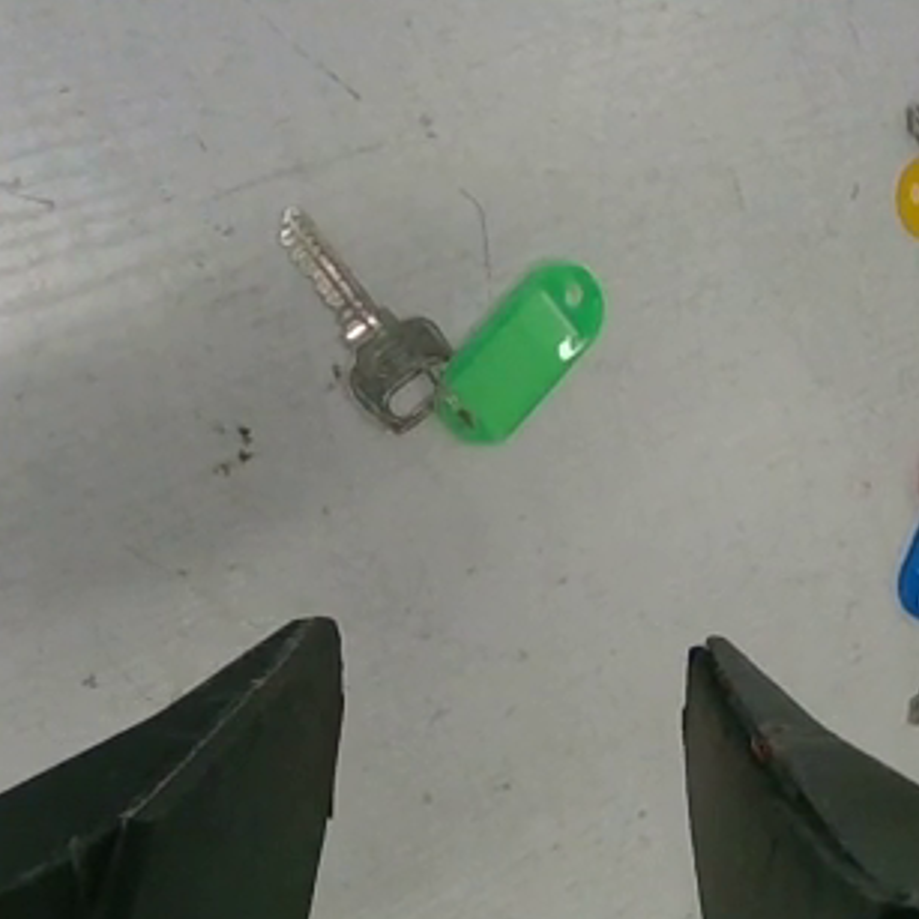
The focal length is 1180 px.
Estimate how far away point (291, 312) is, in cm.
24.8
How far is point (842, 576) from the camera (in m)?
0.316
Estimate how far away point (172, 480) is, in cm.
24.3
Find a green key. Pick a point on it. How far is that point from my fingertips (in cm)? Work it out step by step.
Where the fingertips would meet: at (508, 655), depth ≈ 14.9 cm
Green key: at (543, 324), depth ≈ 26.8 cm
Forward = object depth - fingertip depth = 26.8 - 14.9 = 11.9 cm
Right of the fingertips ≈ 0.4 cm
Down from the fingertips ≈ -6.1 cm
Total distance = sqrt(forward^2 + right^2 + down^2) = sqrt(11.9^2 + 0.4^2 + (-6.1)^2) = 13.4 cm
